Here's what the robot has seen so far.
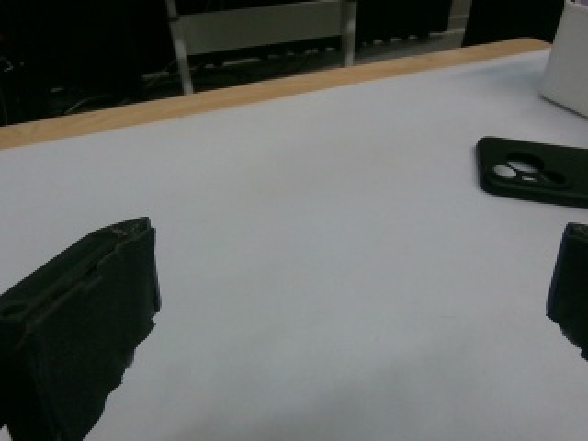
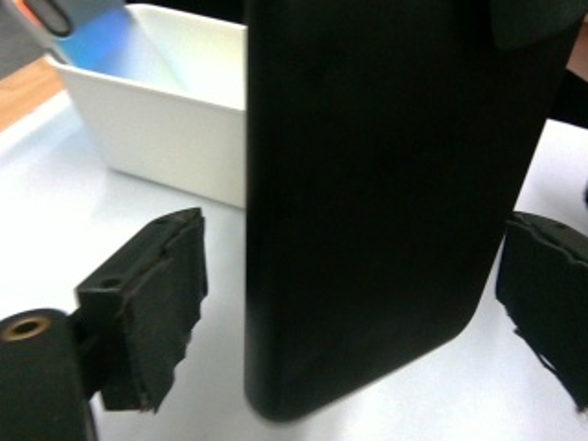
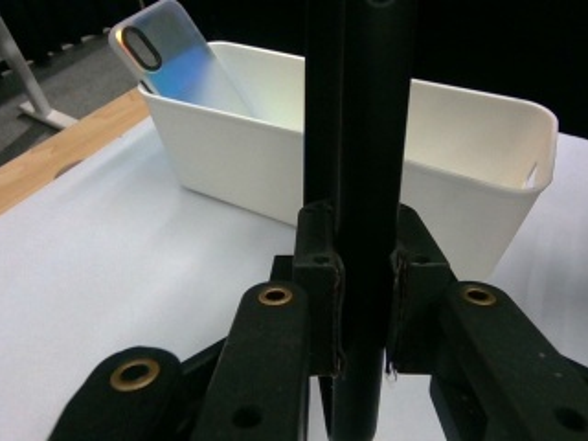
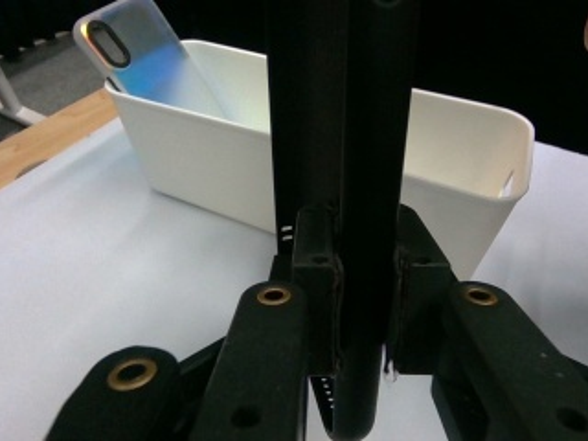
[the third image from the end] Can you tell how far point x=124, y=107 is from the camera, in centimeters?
26.0
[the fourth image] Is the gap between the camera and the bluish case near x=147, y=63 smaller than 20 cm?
No
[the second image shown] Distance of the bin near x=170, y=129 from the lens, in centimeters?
26.0
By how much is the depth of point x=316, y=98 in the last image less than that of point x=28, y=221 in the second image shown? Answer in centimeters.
17.7
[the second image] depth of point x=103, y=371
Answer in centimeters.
6.7
